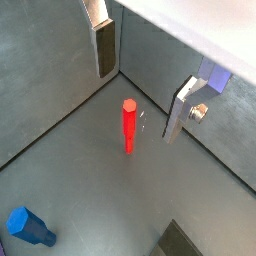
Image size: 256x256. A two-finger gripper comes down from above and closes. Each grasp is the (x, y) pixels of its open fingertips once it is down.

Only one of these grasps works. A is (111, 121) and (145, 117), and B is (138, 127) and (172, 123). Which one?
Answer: A

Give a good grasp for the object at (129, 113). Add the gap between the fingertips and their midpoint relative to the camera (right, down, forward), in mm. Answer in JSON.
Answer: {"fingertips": [[116, 121], [141, 122]], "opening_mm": 42, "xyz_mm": [7, -9, 271]}

